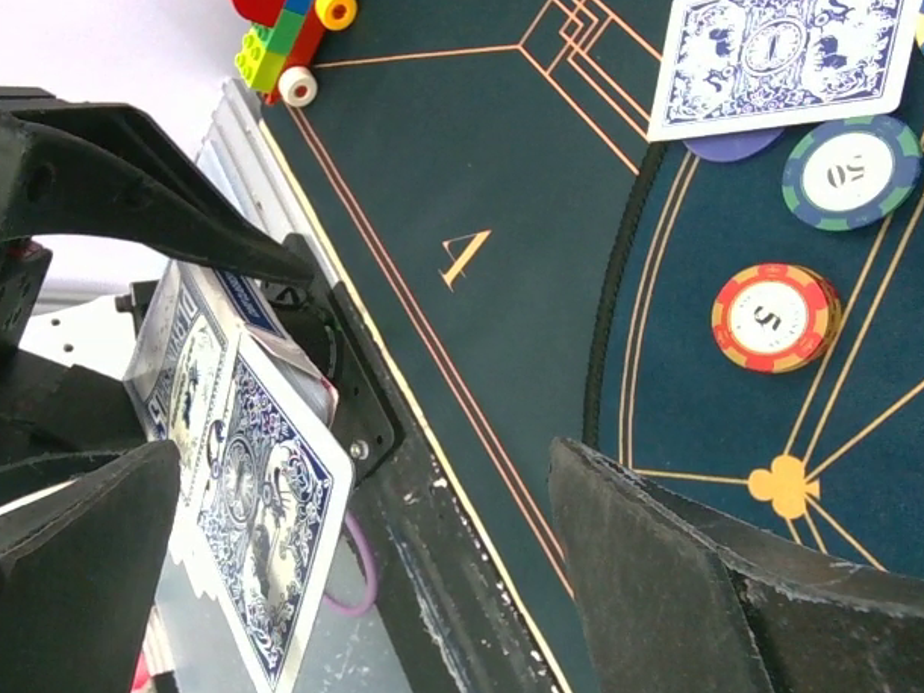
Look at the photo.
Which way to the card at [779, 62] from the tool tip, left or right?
Hmm, right.
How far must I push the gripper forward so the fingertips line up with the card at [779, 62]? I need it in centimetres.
Approx. 17.1 cm.
